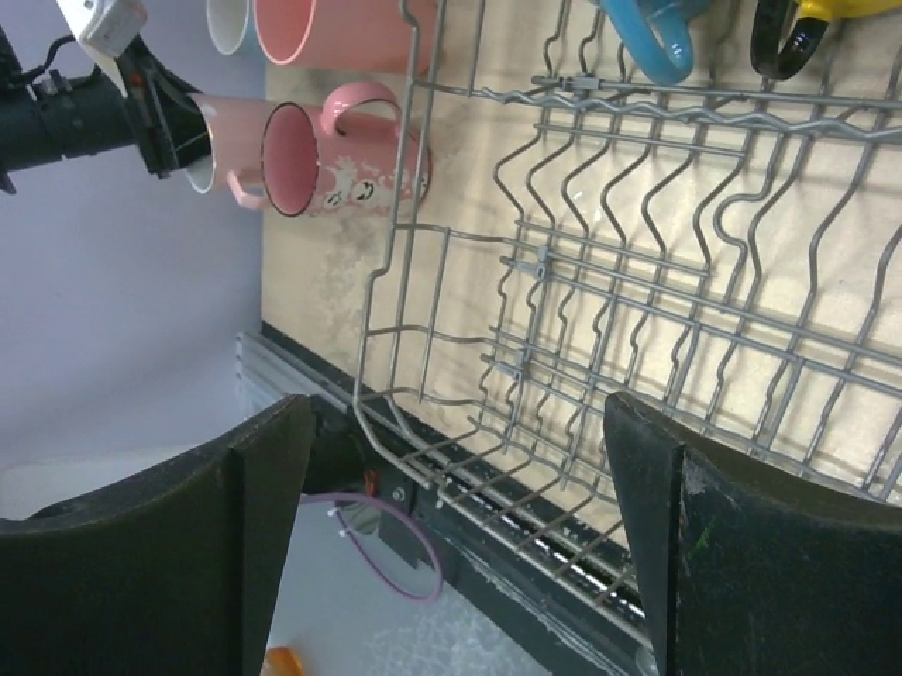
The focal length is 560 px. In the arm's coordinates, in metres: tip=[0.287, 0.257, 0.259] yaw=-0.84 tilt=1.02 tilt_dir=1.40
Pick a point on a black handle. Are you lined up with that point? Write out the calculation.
Black handle: at (778, 64)
Spot straight below the gripper: (756, 322)
Offset right in the image: about 0.013 m
Offset up in the image: about 0.129 m
Image right, in the arm's axes = (cos(yaw), sin(yaw)) = (cos(-0.84), sin(-0.84)) = (0.667, -0.745)
Image up, in the arm's axes = (-sin(yaw), cos(yaw)) = (0.745, 0.667)
Move = offset right * image right + offset up * image up = 0.013 * (0.667, -0.745) + 0.129 * (0.745, 0.667) = (0.105, 0.076) m
Target = tip + move = (0.287, 0.257) + (0.105, 0.076) = (0.392, 0.333) m
Length of the move = sqrt(0.105^2 + 0.076^2) = 0.130 m
Lined up (within 0.02 m)? 0.130 >= 0.02, so no
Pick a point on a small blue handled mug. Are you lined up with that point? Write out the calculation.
Small blue handled mug: at (665, 59)
Spot straight below the gripper: (756, 322)
Offset right in the image: about -0.036 m
Offset up in the image: about 0.138 m
Image right, in the arm's axes = (cos(yaw), sin(yaw)) = (cos(-0.84), sin(-0.84)) = (0.667, -0.745)
Image up, in the arm's axes = (-sin(yaw), cos(yaw)) = (0.745, 0.667)
Move = offset right * image right + offset up * image up = -0.036 * (0.667, -0.745) + 0.138 * (0.745, 0.667) = (0.079, 0.119) m
Target = tip + move = (0.287, 0.257) + (0.079, 0.119) = (0.366, 0.376) m
Length of the move = sqrt(0.079^2 + 0.119^2) = 0.143 m
Lined up (within 0.02 m)? 0.143 >= 0.02, so no
